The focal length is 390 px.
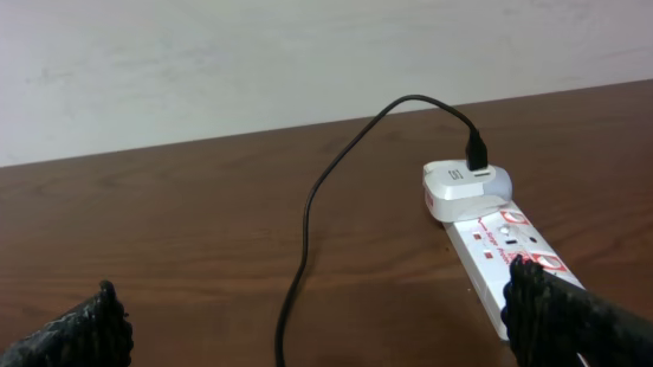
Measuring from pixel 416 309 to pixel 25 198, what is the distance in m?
0.567

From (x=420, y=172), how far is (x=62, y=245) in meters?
0.427

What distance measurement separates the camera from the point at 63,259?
15.86 inches

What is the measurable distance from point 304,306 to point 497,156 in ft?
0.993

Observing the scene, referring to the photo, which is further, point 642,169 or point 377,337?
point 642,169

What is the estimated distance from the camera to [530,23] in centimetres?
54.8

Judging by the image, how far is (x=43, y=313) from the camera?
0.340 m

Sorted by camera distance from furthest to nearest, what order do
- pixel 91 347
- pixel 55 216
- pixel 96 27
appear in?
pixel 96 27
pixel 55 216
pixel 91 347

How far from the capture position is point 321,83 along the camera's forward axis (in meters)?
0.585

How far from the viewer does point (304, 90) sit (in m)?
0.590

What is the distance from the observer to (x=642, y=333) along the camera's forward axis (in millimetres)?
66

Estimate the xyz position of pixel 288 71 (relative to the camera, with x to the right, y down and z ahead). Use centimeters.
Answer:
(-5.8, -16.9, 57.4)

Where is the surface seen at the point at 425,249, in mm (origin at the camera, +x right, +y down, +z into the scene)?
(89, 59, 355)

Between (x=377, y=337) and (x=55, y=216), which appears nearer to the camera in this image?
(x=377, y=337)

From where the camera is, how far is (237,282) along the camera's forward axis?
346mm

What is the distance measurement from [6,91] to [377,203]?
61.0 cm

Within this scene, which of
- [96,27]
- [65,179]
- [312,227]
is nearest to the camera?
[312,227]

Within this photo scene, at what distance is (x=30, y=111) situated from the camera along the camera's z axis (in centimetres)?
59.3

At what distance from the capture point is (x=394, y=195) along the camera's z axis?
0.431m

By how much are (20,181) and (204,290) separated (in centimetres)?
46.2

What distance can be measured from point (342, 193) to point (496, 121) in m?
0.264

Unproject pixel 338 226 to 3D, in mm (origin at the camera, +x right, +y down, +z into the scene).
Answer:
(12, 44, 398)
